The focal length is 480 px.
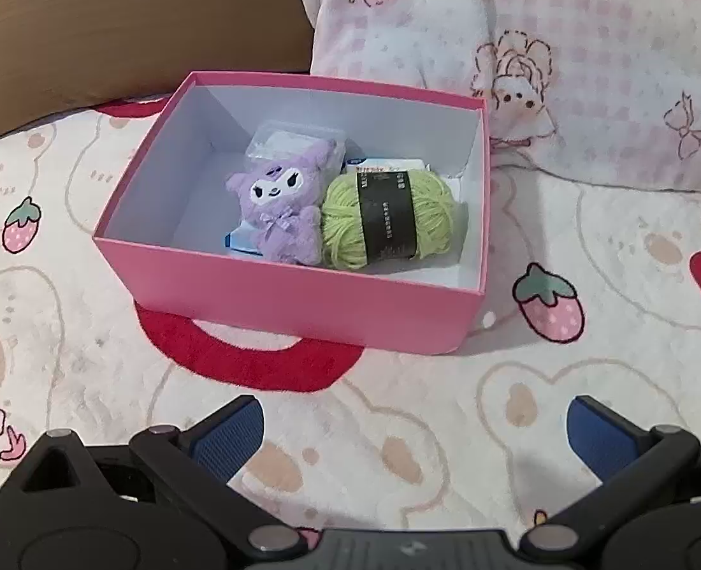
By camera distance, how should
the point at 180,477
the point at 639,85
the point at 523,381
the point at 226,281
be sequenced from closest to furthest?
the point at 180,477 → the point at 226,281 → the point at 523,381 → the point at 639,85

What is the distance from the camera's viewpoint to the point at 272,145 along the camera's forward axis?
1.443ft

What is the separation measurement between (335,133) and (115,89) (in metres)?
0.320

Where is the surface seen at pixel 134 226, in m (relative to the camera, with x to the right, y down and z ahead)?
(-0.183, -0.049, 0.372)

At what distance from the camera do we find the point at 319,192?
391 millimetres

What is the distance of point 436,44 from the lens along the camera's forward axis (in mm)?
417

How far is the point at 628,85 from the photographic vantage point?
0.402 metres

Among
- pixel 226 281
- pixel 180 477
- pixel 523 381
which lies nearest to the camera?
pixel 180 477

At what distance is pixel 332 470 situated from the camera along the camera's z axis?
0.330m

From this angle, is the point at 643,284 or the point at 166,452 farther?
the point at 643,284

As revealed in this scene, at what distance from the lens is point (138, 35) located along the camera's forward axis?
478mm

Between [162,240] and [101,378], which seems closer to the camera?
[101,378]

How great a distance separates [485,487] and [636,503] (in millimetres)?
287

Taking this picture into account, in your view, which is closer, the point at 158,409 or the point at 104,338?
the point at 158,409

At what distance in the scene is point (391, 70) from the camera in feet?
1.380

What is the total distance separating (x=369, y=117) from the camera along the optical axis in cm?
43.0

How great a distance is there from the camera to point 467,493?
319mm

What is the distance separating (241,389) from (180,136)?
0.241 metres

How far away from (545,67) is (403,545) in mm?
476

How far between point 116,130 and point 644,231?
63.2cm

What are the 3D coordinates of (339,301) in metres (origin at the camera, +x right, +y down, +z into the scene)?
(-0.008, 0.011, 0.327)

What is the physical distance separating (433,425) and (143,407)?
234 mm

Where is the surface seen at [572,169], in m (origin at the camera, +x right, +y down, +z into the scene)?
(0.235, -0.125, 0.460)
